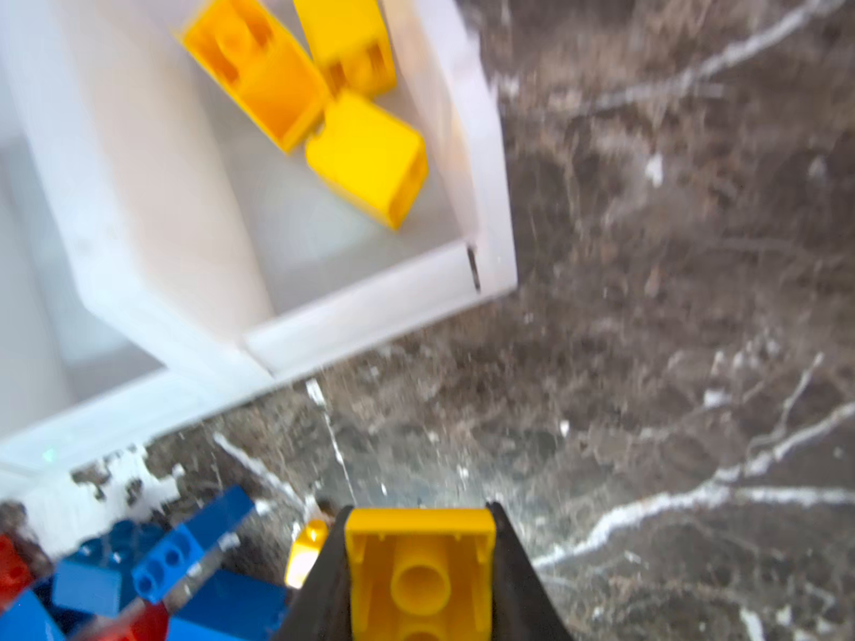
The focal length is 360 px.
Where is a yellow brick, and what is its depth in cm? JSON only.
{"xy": [368, 154], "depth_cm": 14.3}
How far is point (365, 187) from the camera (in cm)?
14.4
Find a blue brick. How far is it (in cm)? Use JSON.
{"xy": [236, 608], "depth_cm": 16.5}
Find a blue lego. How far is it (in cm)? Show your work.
Pixel: (197, 535)
Edge pixels: (176, 527), (203, 555)
Apparent span = √((203 - 176)² + (555 - 527)²) = 39 px
Actual span ≈ 1.6 cm
Distance from the camera = focal length × actual span / apparent span = 360 × 1.6 / 39 = 14.8 cm
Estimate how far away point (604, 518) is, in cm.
16.8
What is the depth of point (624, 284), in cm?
16.8
